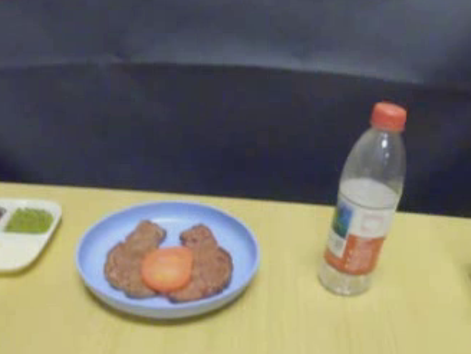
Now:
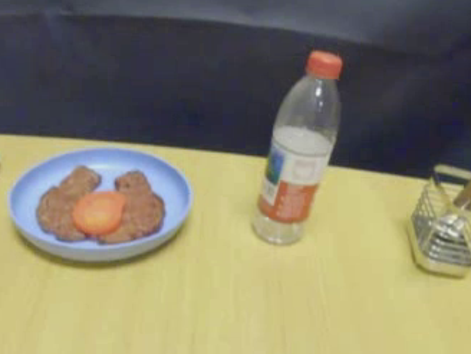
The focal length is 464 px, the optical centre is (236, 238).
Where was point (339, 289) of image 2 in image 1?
[409, 338]
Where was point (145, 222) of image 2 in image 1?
[214, 277]
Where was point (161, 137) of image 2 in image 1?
[222, 187]
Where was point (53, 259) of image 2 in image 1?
[124, 317]
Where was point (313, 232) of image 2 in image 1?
[381, 282]
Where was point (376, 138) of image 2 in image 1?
[432, 177]
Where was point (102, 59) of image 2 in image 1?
[158, 108]
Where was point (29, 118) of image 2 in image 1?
[87, 167]
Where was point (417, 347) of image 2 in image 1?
out of view
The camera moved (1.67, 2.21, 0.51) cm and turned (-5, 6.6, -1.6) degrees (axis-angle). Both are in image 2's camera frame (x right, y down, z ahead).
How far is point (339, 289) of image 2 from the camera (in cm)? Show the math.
Same point in image 1: (409, 338)
Lens distortion: too large to triangulate
Estimated depth ≈ 46.5 cm
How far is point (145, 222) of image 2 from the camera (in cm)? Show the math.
Same point in image 1: (214, 277)
Lens distortion: too large to triangulate
Estimated depth ≈ 48.4 cm
